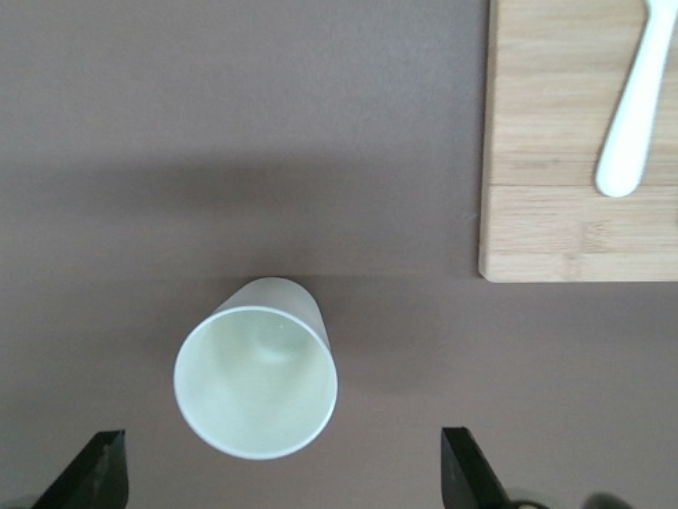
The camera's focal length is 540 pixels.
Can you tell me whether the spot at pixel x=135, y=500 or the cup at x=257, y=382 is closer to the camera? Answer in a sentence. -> For the spot at pixel x=135, y=500 versus the cup at x=257, y=382, closer to the camera is the cup at x=257, y=382.
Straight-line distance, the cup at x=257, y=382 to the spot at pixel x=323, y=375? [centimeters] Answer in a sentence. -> A straight line from the cup at x=257, y=382 to the spot at pixel x=323, y=375 would be 4.7 cm long.
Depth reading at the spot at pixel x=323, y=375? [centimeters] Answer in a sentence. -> The distance between the lens and the spot at pixel x=323, y=375 is 27.4 cm.
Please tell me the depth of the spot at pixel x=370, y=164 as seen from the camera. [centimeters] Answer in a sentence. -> The depth at the spot at pixel x=370, y=164 is 30.1 cm.
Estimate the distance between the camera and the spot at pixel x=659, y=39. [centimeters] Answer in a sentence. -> From the viewpoint of this photo, the spot at pixel x=659, y=39 is 27.5 cm away.
